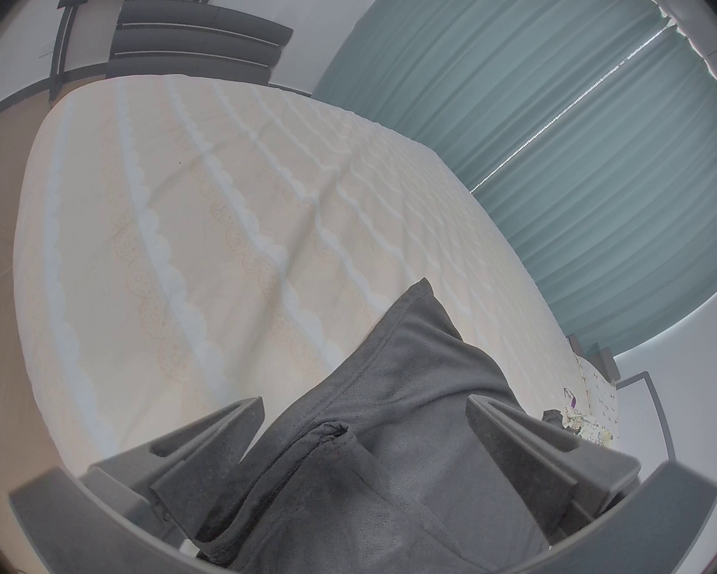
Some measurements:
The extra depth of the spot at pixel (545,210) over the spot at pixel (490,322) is 28.4in.
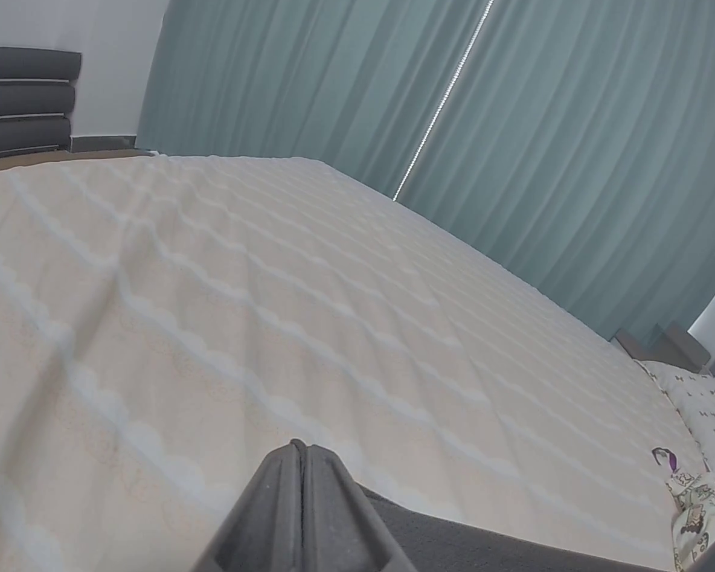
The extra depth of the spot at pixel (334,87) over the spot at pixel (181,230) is 38.5in.
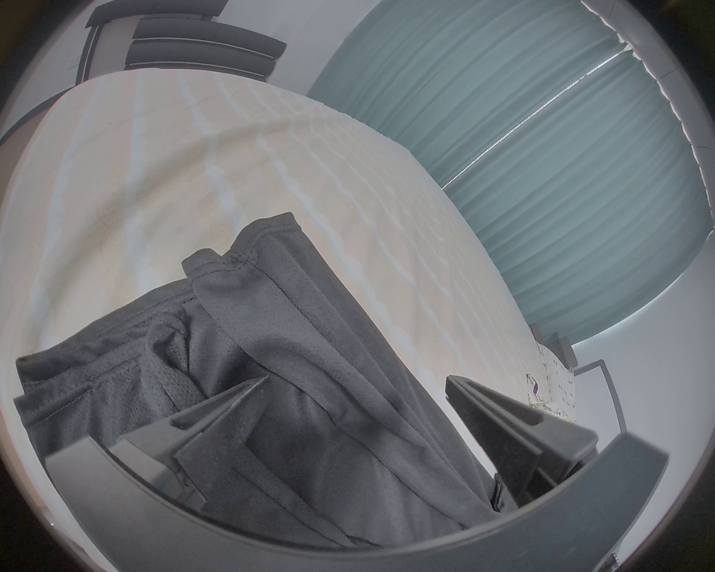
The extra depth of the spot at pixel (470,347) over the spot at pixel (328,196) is 2.2in.
